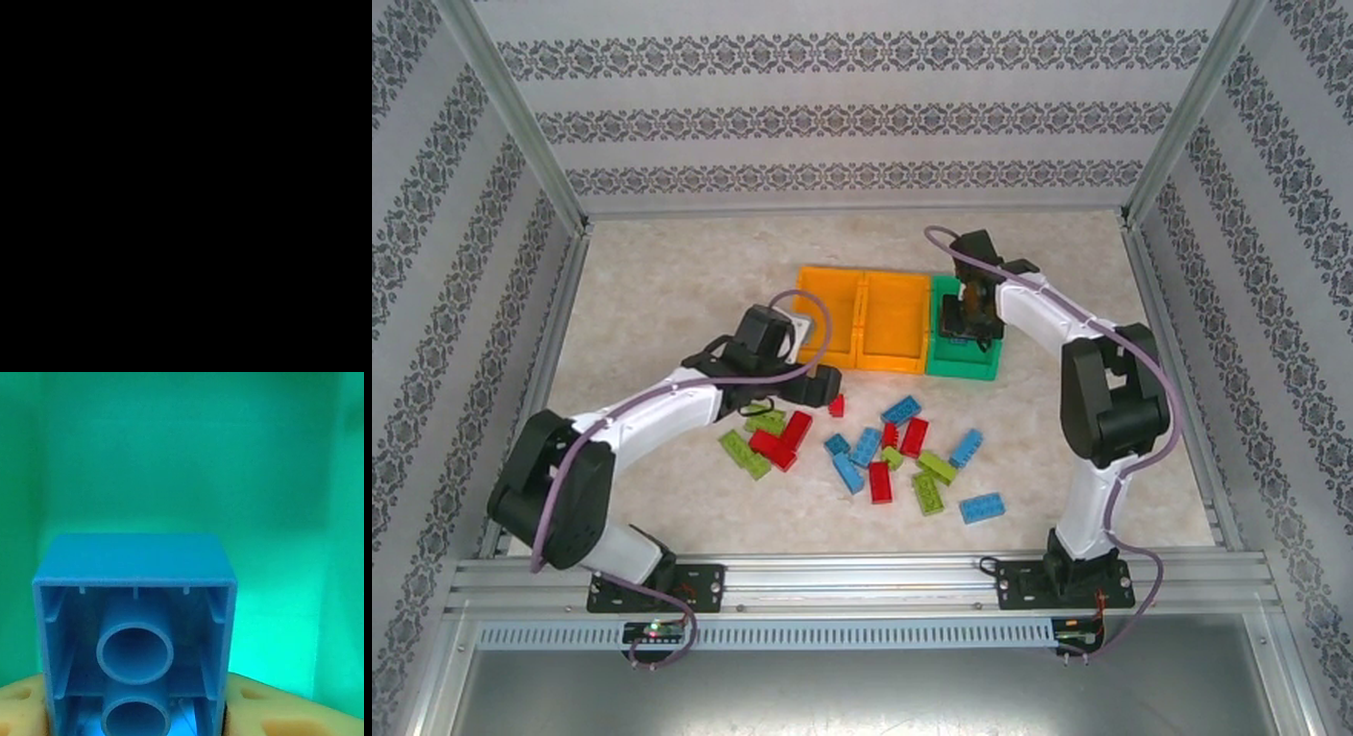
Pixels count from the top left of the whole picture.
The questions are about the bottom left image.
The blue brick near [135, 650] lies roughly 20 mm from the fingertips.
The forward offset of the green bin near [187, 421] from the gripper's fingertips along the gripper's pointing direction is 69 mm.
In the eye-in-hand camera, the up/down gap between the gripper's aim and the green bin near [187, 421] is 49 mm up.
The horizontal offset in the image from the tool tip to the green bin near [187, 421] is 17 mm to the right.
